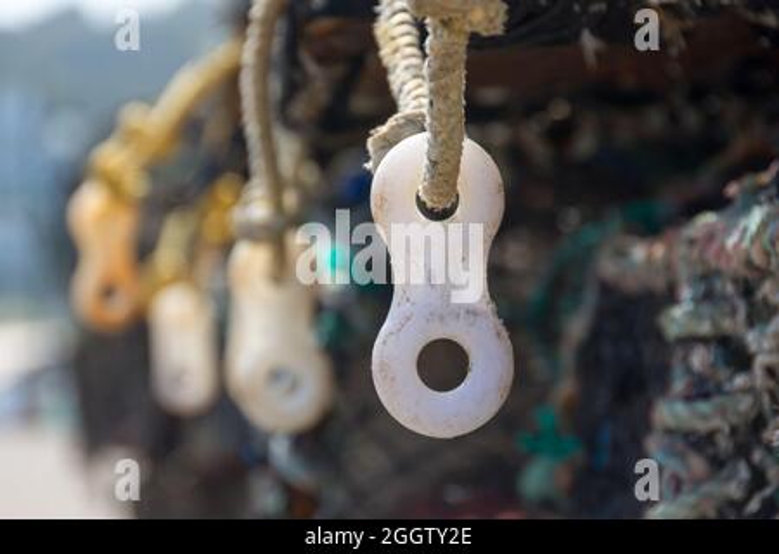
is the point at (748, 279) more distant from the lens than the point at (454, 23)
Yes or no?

yes

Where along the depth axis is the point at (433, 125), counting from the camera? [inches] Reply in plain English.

I'd estimate 26.1 inches.

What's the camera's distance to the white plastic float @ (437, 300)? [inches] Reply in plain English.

It's roughly 26.8 inches from the lens.

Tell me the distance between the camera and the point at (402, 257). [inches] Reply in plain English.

The depth is 27.0 inches.

